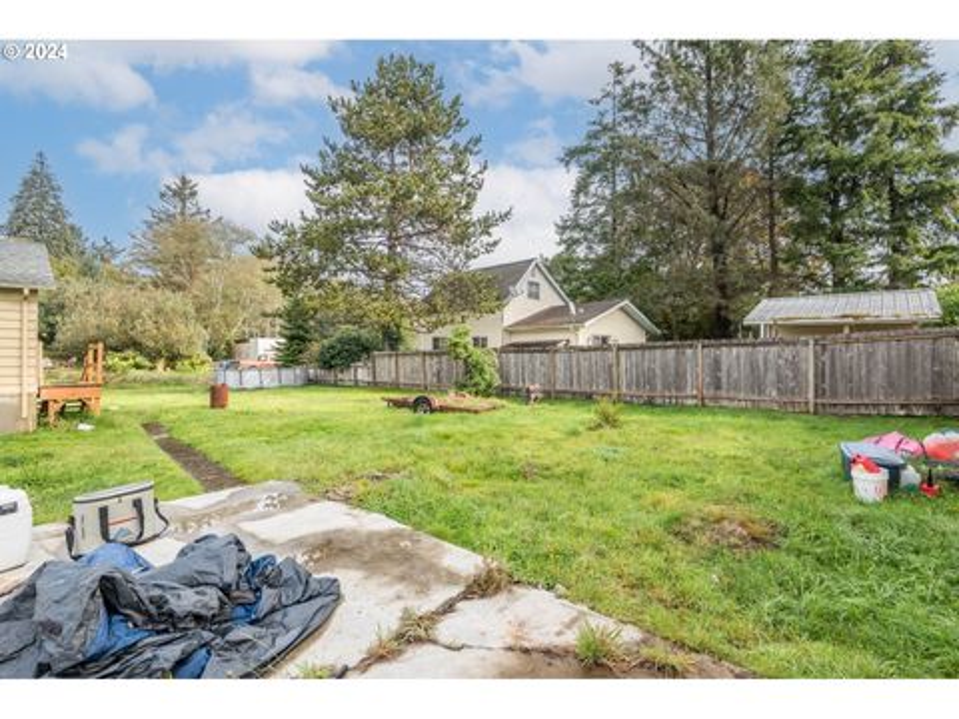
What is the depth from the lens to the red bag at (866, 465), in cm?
349.9
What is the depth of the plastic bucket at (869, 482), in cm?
342.4
